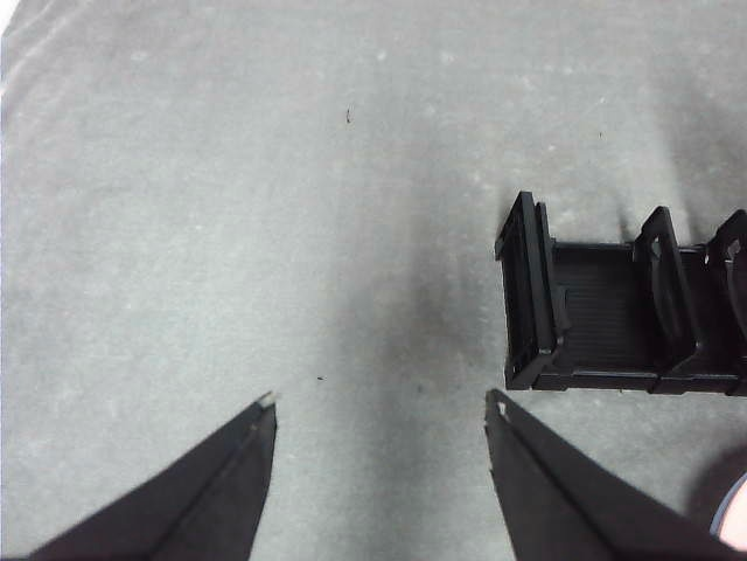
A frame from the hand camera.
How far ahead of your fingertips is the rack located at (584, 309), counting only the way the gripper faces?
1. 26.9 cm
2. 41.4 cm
1.
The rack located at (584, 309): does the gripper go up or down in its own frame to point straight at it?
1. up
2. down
2.
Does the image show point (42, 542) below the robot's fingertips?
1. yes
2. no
1.
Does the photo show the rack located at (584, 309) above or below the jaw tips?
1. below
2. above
2.
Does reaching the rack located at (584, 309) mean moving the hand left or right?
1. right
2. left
1.
